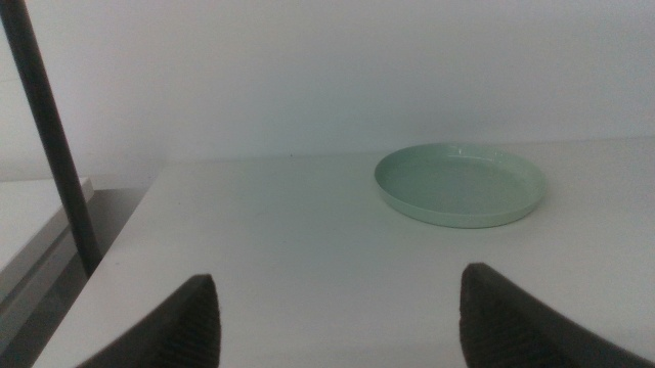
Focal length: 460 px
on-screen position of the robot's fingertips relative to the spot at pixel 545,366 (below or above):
Above.
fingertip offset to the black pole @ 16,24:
Left by 23.7 centimeters / up by 6.1 centimeters / forward by 26.8 centimeters.
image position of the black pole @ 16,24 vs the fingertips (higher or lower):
Higher.
